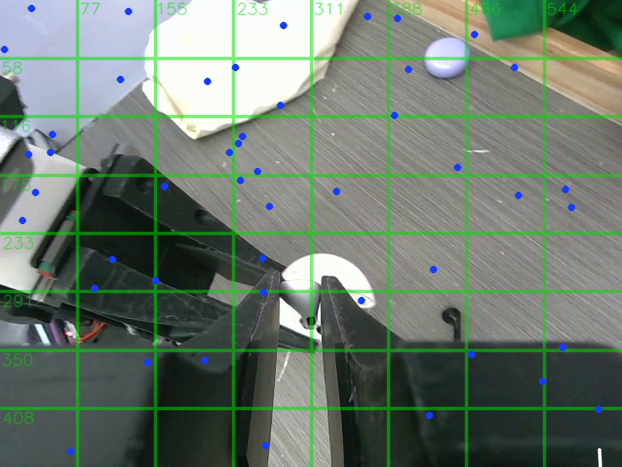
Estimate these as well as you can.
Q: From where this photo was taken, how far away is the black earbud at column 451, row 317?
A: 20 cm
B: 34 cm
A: B
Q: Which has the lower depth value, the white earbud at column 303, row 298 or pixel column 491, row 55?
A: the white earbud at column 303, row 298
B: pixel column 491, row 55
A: A
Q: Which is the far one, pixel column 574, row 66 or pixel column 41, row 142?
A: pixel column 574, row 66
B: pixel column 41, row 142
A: B
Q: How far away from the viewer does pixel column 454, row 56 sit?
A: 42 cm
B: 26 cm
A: A
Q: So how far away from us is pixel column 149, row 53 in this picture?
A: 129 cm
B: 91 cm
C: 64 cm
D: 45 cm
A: D
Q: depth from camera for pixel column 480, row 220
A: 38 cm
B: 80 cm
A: A
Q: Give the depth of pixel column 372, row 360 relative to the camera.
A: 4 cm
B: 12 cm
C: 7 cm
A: C
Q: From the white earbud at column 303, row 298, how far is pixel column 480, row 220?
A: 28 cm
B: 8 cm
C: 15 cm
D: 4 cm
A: A
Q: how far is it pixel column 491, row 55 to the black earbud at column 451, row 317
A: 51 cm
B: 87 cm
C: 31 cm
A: C
